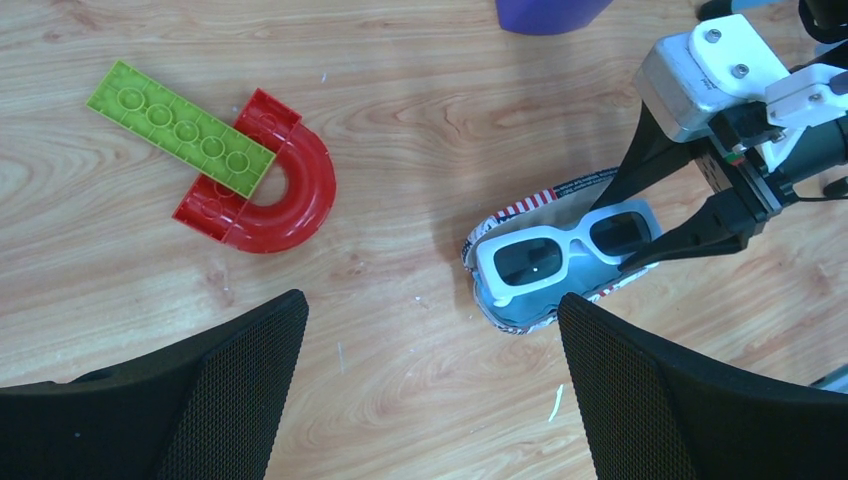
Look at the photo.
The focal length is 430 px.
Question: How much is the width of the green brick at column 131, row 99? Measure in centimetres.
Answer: 3.1 cm

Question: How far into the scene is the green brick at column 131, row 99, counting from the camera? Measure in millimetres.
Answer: 242 mm

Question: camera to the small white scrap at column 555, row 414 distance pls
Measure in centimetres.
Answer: 37.8 cm

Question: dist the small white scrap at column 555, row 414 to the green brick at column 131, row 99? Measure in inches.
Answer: 15.2 in

